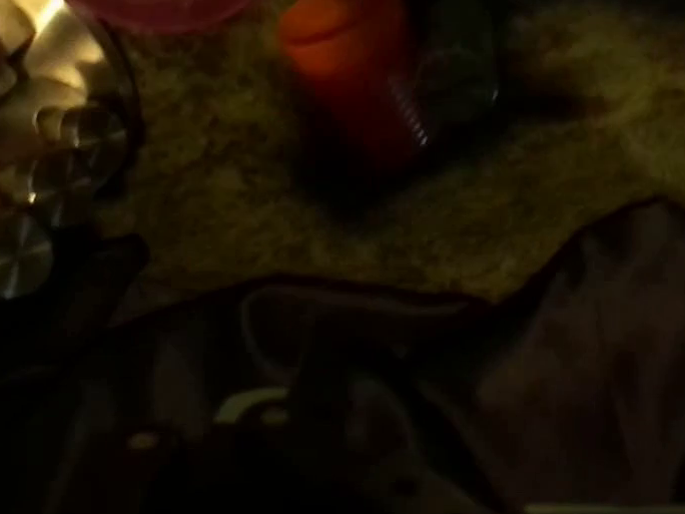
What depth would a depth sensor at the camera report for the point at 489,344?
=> 0.606 metres
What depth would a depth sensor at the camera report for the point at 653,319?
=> 0.579 metres
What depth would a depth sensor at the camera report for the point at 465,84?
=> 0.435 metres
